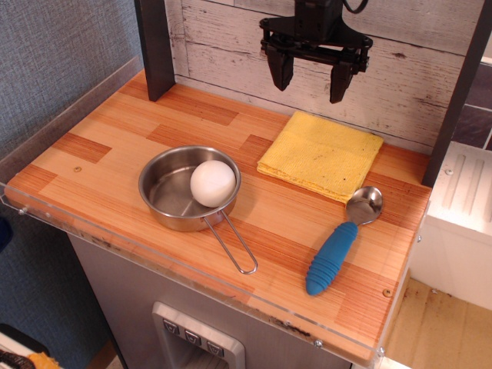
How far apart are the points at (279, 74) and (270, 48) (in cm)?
2.9
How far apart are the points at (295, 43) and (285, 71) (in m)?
0.031
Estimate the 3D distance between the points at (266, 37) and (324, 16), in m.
0.072
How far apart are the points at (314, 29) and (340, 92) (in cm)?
6.6
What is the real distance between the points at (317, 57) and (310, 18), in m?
0.044
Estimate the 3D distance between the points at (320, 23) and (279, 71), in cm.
7.1
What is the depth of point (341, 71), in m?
0.417
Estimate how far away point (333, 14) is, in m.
0.405
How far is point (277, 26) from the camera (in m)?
0.427
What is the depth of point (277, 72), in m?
0.455
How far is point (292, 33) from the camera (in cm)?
41.9
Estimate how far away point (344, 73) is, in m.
0.417
